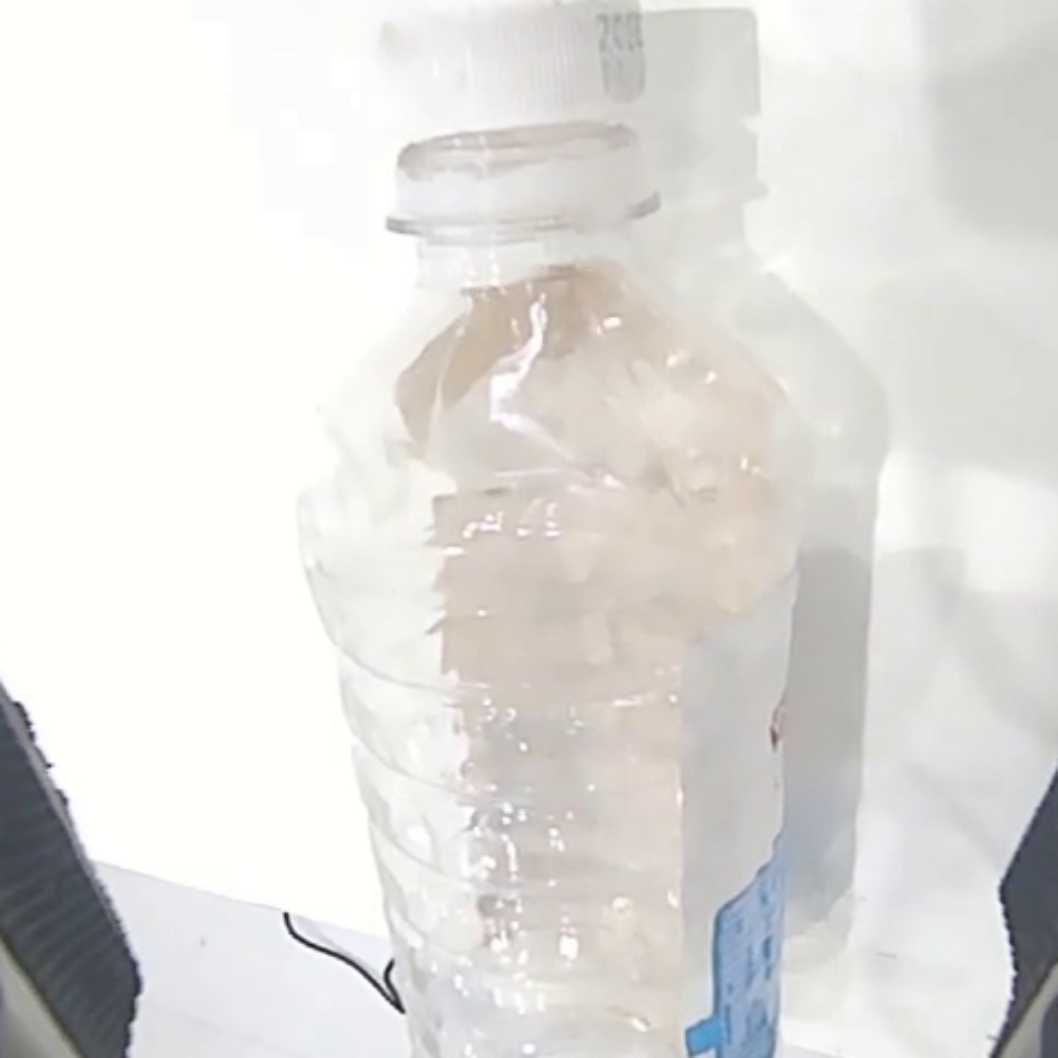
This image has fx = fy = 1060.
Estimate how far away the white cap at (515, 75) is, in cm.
13.1
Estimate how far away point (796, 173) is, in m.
0.14
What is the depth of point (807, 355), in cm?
14.8
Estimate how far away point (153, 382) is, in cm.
19.6
